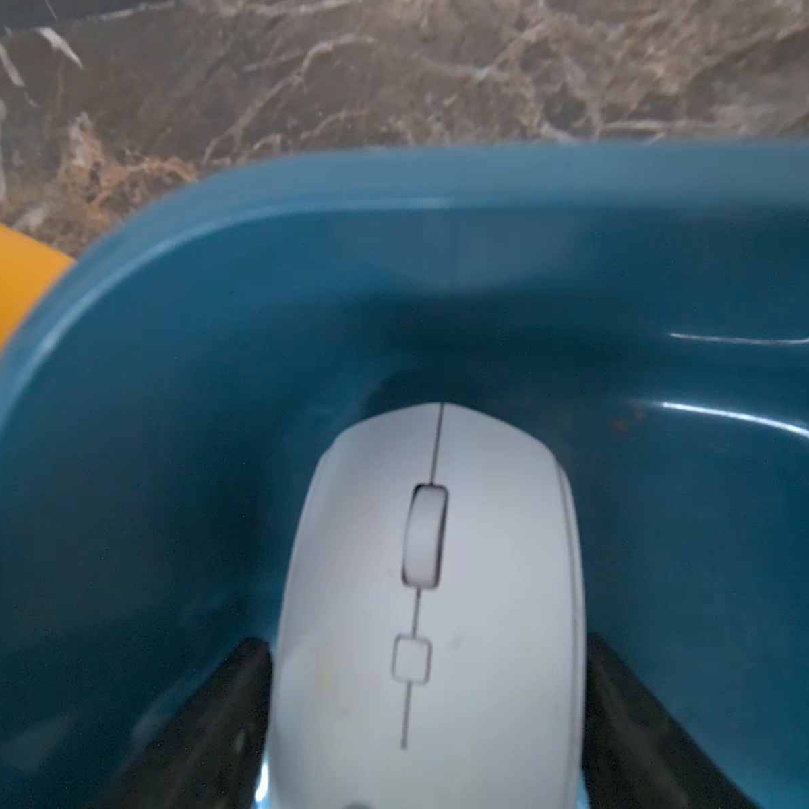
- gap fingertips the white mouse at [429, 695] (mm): 24
